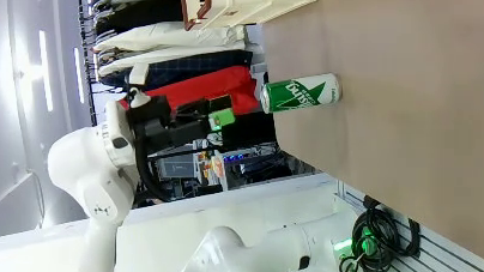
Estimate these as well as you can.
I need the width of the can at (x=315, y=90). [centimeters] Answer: That'd be about 5 cm.
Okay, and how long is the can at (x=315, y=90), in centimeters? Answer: About 14 cm.
